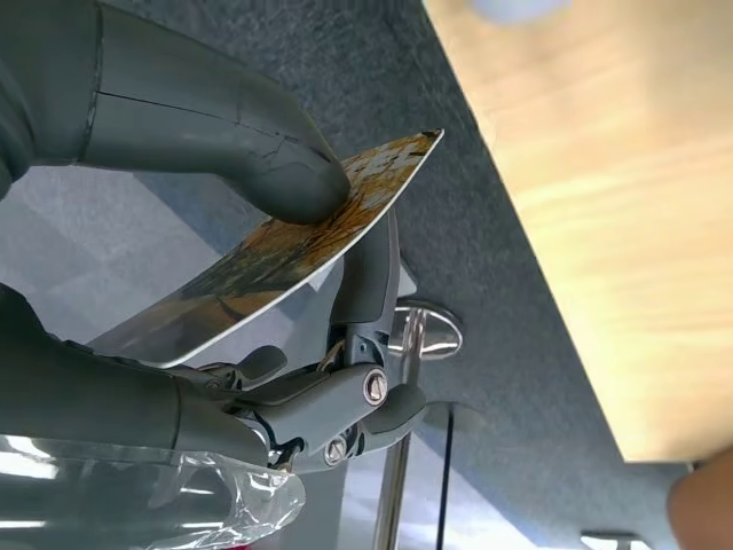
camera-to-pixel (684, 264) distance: 0.292m
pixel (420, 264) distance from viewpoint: 1.481m
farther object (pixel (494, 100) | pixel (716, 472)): pixel (716, 472)
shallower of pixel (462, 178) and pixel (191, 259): pixel (462, 178)
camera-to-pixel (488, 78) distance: 0.229m
